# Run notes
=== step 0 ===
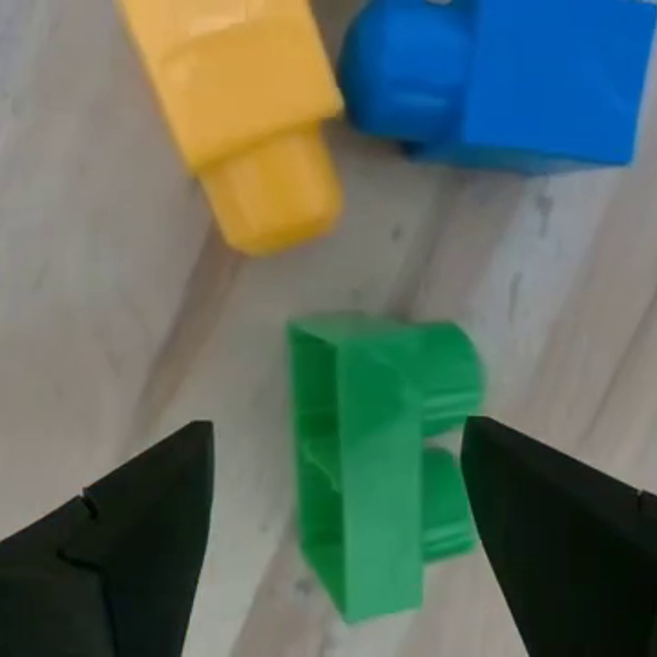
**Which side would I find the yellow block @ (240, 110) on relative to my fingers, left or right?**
left

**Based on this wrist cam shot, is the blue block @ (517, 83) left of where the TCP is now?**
no

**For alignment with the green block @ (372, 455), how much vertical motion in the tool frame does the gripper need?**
down by 0.4 inches

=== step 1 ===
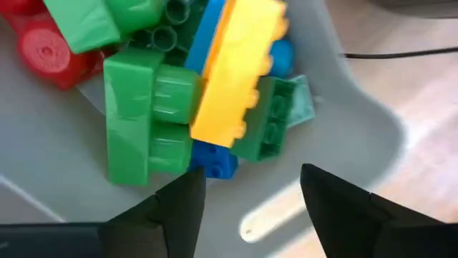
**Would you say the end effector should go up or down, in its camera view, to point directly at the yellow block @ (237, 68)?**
up

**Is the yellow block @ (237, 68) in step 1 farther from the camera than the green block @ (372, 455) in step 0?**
no

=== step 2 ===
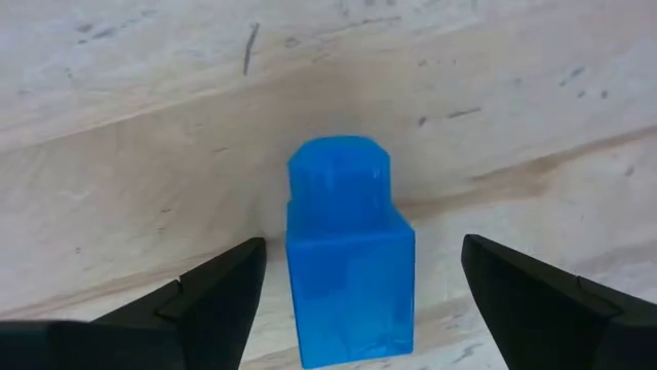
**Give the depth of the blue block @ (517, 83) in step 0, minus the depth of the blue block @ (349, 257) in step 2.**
1.1 inches

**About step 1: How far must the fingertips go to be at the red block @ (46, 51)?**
4.1 inches

